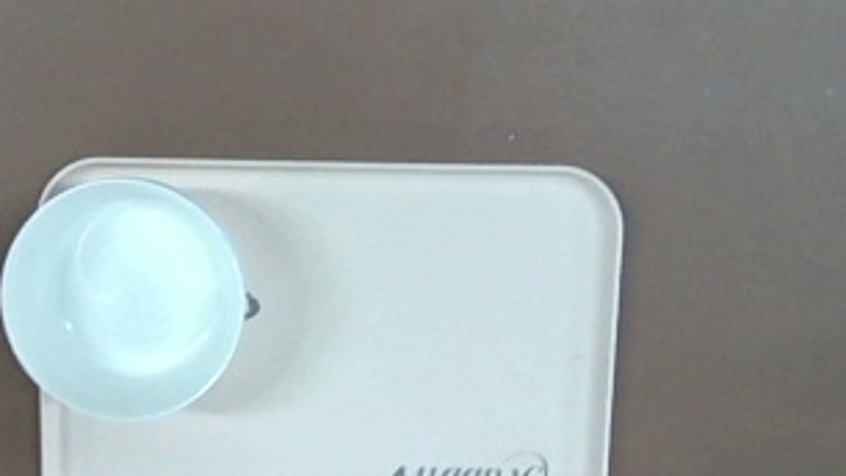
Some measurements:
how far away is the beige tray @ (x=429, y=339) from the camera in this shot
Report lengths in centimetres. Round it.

about 57 centimetres

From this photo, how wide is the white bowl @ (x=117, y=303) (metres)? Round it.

about 0.12 metres

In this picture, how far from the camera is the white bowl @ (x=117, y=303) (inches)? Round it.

about 22 inches

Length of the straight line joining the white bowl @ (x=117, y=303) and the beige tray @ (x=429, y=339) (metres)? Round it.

about 0.17 metres

